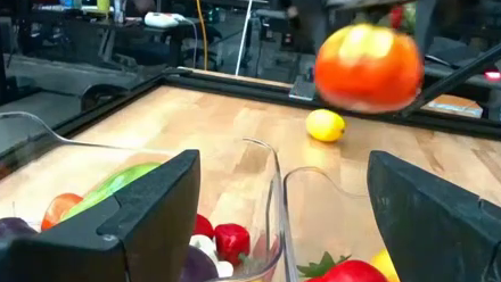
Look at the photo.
Using clock directions with 12 straight ahead, is the yellow fruit seen at x=326, y=124 nearer 9 o'clock or 3 o'clock for someone behind the camera facing the same way?
3 o'clock
In a depth map from this camera where larger values mean farther, would the red tomato seen at x=65, y=200 have a larger value than the yellow fruit seen at x=326, y=124?
No
If you scatter-plot the objects' pixel coordinates on matplotlib's default y-up axes without inverting them, which of the red tomato seen at x=65, y=200 or the yellow fruit seen at x=326, y=124 is plotted lower?
The yellow fruit
Suppose the image is cut in two down the middle and only the right piece is saved. Is the red tomato seen at x=65, y=200 in the saved piece?
No
If the yellow fruit seen at x=326, y=124 is dragged toward the red tomato seen at x=65, y=200, which side of the yellow fruit seen at x=326, y=124 trails, right or left?
Right
If the camera fired its flash, would the red tomato seen at x=65, y=200 catch less of that light than the yellow fruit seen at x=326, y=124?
No
